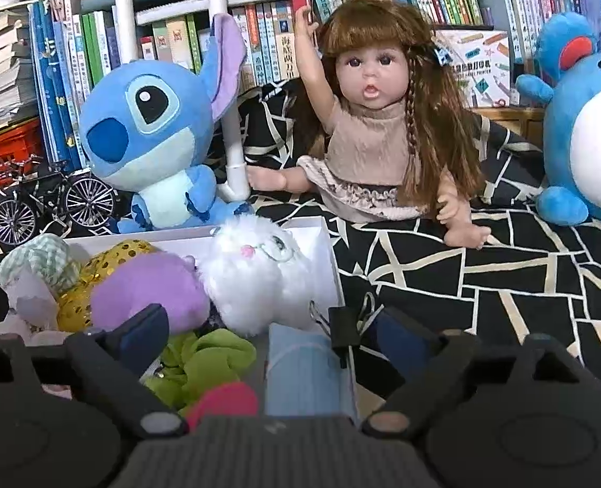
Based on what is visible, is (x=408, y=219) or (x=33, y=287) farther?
(x=408, y=219)

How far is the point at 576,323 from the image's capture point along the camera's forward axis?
235 mm

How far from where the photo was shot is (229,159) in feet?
1.442

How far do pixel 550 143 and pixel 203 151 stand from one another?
367 mm

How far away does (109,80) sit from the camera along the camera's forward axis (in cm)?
31.3

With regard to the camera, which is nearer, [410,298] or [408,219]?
[410,298]

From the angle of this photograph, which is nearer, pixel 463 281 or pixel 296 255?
pixel 296 255

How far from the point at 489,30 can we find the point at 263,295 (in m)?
0.422

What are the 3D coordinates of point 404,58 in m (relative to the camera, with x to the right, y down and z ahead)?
(0.096, -0.165, 0.315)

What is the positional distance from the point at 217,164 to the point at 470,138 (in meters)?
0.288

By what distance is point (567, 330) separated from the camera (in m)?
0.232

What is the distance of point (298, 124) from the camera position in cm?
43.3

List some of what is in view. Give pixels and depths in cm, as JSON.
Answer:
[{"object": "fluffy white plush", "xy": [255, 270], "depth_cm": 23.0}, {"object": "black binder clip", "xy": [344, 325], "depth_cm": 22.0}, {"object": "lime-green ruffled fabric", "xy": [202, 362], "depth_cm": 18.9}]

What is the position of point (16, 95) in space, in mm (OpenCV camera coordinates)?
(-348, -178, 363)

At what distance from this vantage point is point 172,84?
31.4 centimetres

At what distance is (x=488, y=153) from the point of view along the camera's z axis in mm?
426

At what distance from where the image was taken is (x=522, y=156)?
0.412m

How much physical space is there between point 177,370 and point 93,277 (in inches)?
5.02
